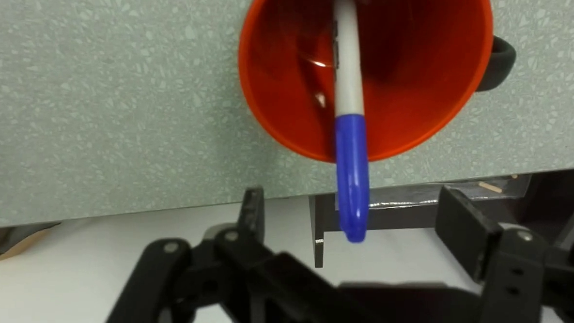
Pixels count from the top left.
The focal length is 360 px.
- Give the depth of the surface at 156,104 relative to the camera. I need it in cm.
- Roughly 23.7 centimeters.
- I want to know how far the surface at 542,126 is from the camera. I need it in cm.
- Roughly 24.4 centimeters.
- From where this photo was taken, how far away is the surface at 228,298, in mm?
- Roughly 117 millimeters.
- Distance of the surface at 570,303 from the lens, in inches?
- Roughly 4.5 inches.
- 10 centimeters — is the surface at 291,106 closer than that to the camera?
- No.
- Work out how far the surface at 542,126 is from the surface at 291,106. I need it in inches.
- Roughly 7.5 inches.
